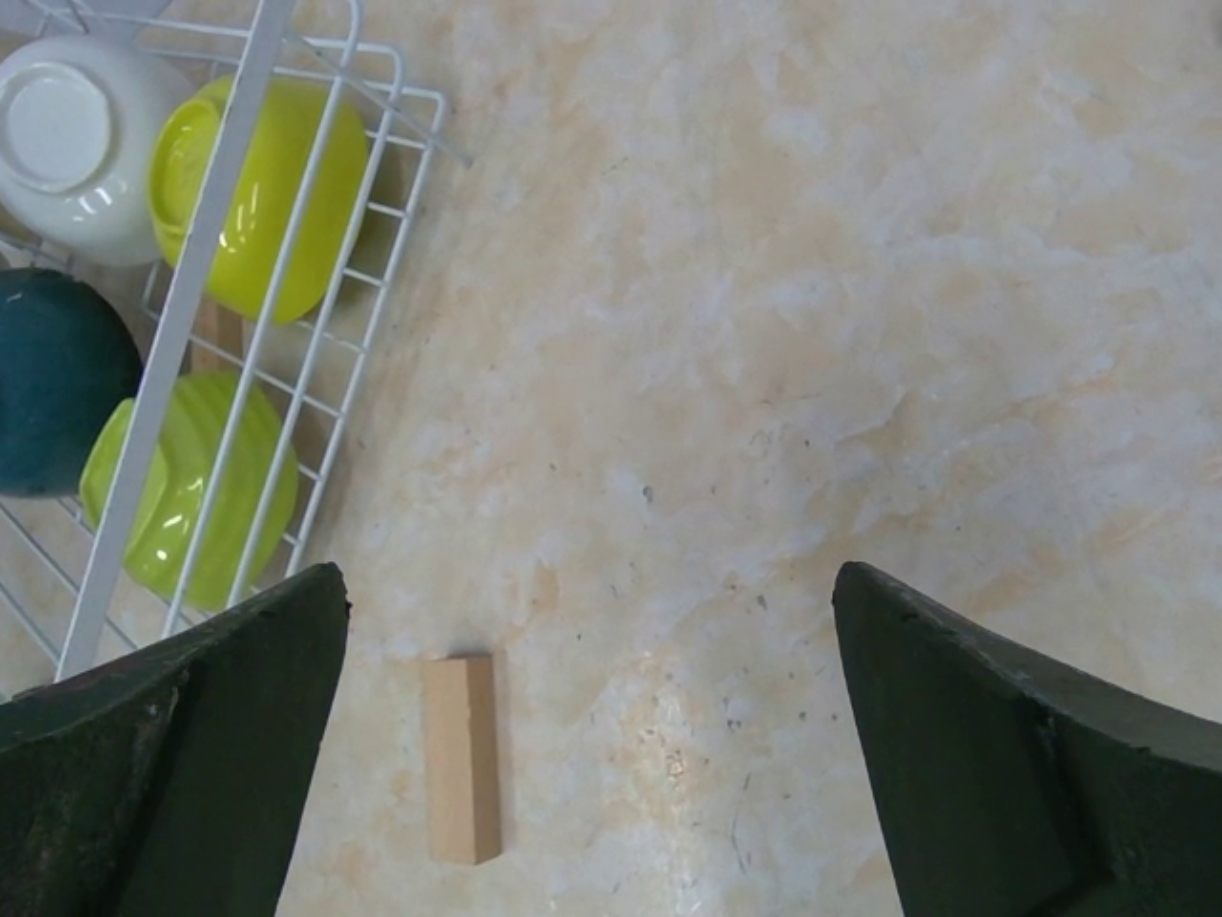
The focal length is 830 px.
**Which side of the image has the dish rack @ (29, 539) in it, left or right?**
left

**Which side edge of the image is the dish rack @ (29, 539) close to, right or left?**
left

